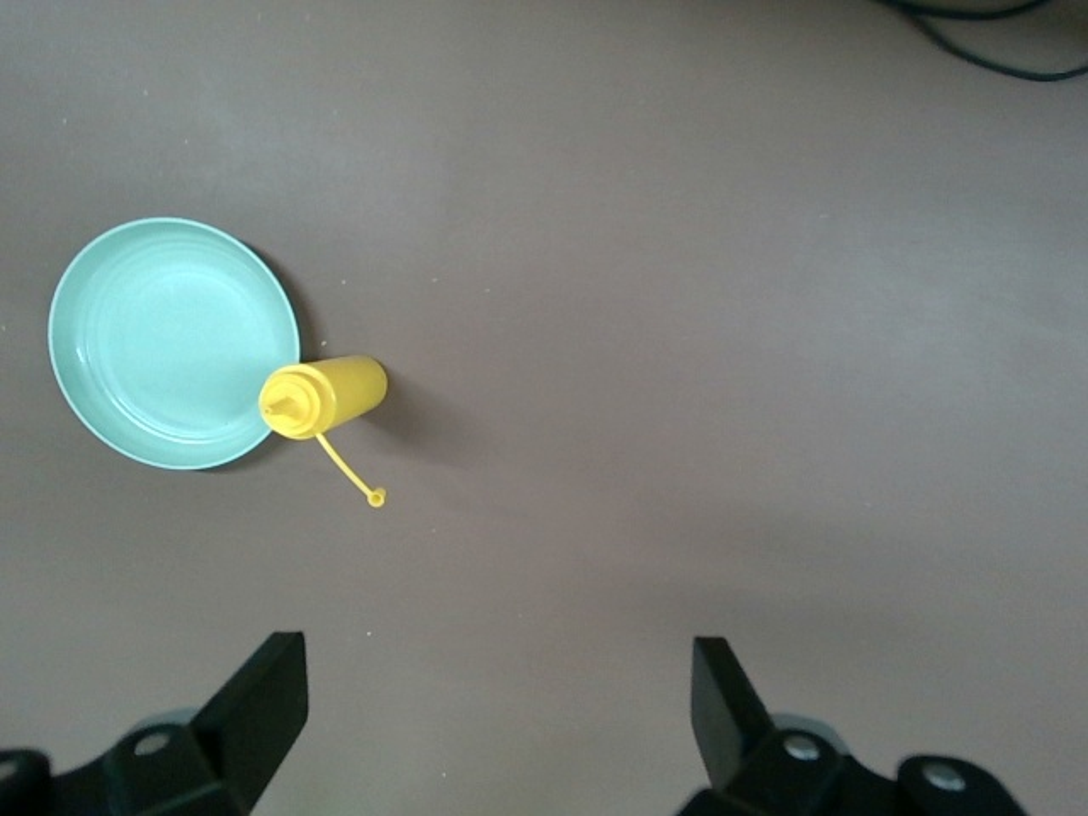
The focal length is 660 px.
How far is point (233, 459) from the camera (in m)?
0.53
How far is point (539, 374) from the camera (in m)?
0.54
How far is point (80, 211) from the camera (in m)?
0.53
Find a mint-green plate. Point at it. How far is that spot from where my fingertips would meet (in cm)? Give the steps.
Where the fingertips would meet: pixel (505, 650), depth: about 16.4 cm
Mint-green plate: pixel (172, 323), depth: about 53.4 cm
Forward = object depth - fingertip depth = 53.4 - 16.4 = 37.0 cm
Right of the fingertips: about -29.6 cm
Down from the fingertips: about -13.1 cm
Total distance = sqrt(forward^2 + right^2 + down^2) = sqrt(37.0^2 + (-29.6)^2 + (-13.1)^2) = 49.2 cm
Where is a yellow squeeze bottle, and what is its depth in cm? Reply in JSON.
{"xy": [308, 398], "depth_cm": 39.5}
